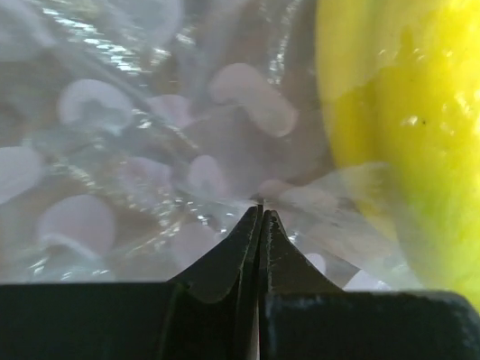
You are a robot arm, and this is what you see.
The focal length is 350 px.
Under 14 cm from my fingertips to the banana near (424, 63)? Write 1 for yes and 0 for no.
1

